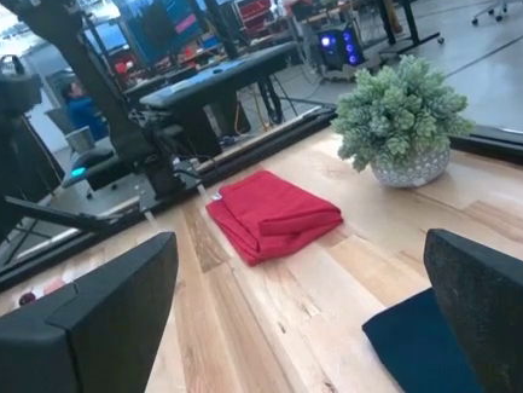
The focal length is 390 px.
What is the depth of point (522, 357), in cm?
7.2
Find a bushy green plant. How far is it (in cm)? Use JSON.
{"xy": [396, 122], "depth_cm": 40.1}
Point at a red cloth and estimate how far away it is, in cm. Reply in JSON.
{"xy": [285, 229], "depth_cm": 46.1}
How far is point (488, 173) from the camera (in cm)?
43.6
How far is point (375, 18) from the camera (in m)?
4.215
